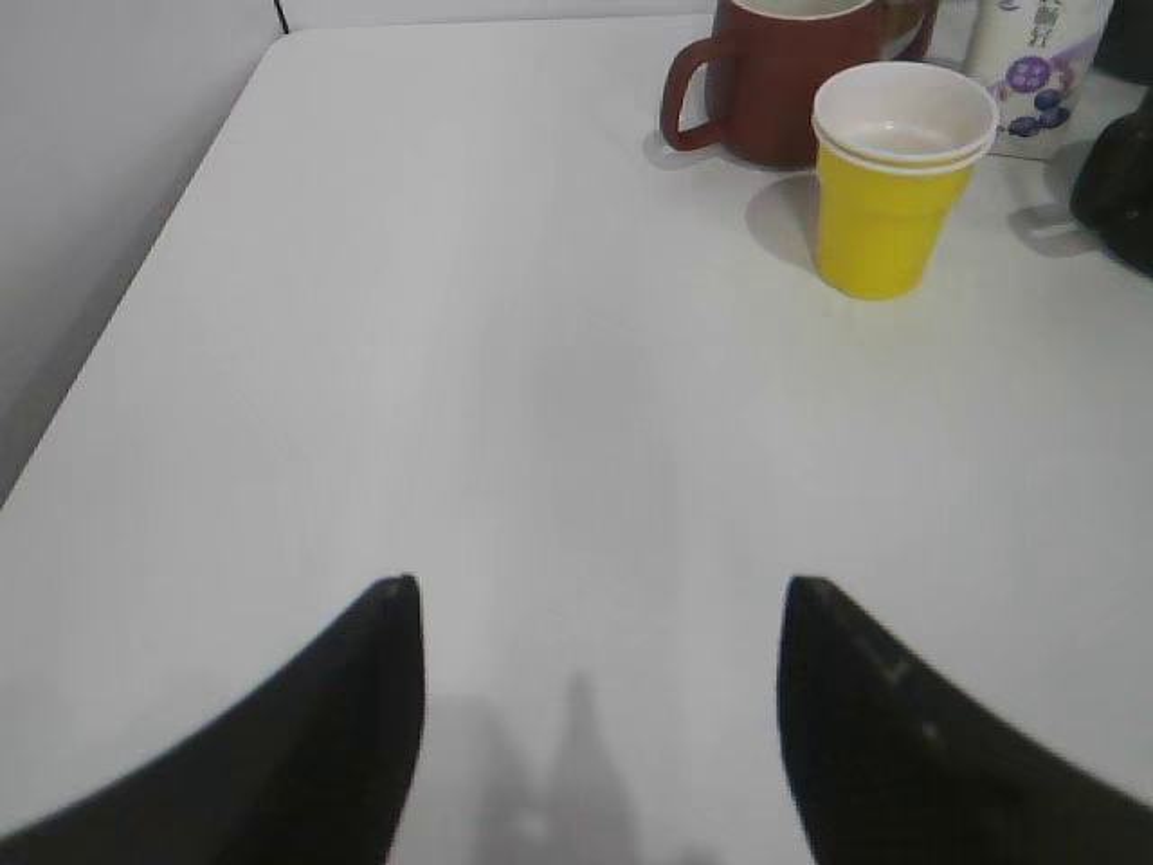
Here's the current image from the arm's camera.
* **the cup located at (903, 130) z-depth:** 39.4 centimeters
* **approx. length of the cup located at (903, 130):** 9.9 centimeters
